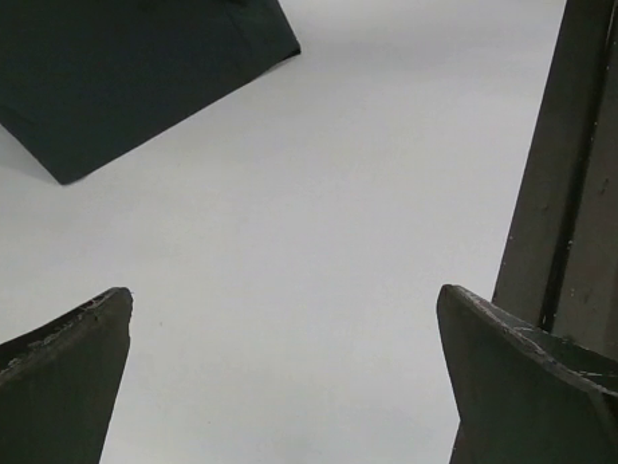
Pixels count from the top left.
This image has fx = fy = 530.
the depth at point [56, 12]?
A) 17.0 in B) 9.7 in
A
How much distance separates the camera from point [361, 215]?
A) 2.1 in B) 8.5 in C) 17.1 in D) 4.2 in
C
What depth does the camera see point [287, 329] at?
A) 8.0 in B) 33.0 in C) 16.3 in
C
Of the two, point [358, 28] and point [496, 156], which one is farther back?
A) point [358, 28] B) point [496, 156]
A
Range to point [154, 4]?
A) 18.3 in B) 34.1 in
A
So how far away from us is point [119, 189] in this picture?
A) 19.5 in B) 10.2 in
A
